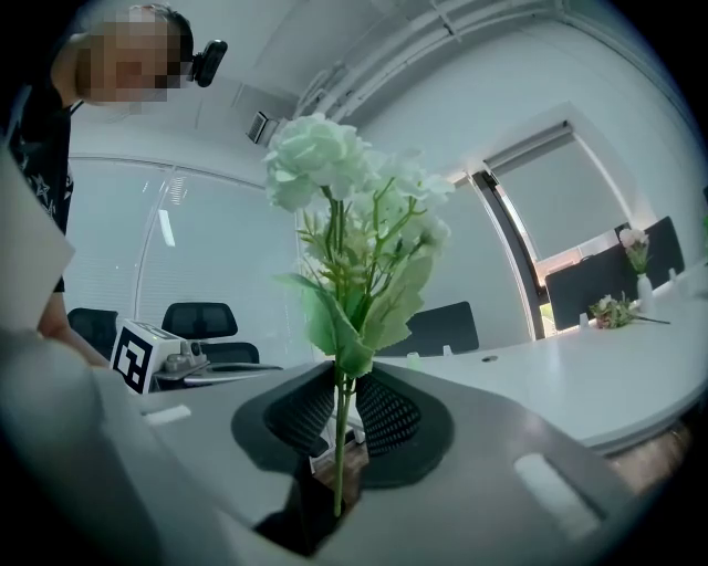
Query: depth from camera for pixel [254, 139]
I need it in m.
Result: Roughly 1.360 metres from the viewpoint.
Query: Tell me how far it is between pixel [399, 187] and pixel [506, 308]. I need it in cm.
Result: About 96.9 centimetres apart.
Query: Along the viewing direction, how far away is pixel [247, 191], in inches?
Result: Somewhere near 49.1 inches.
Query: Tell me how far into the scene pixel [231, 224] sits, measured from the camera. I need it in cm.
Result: The depth is 109.0 centimetres.
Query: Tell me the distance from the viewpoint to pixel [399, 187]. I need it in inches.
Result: Roughly 3.7 inches from the viewpoint.
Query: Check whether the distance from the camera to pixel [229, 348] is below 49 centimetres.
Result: No
